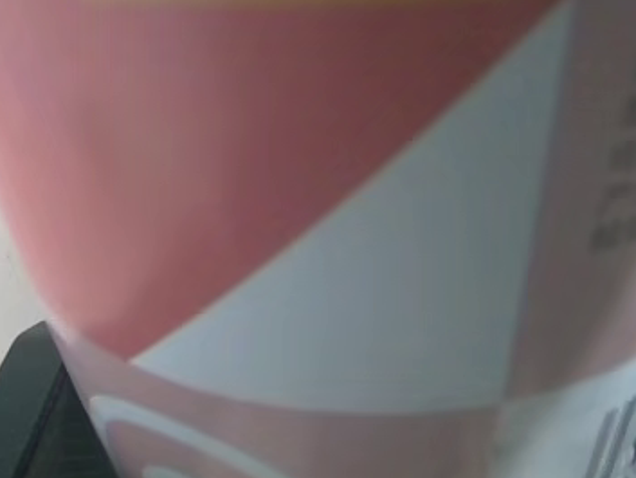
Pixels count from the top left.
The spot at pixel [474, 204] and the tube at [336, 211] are nine millimetres apart.
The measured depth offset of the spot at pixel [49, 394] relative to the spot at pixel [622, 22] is twenty-three millimetres.
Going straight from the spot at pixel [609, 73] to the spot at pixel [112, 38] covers twenty-nine millimetres.
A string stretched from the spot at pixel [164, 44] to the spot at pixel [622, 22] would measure twenty-six millimetres.
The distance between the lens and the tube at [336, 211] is forty-five millimetres.
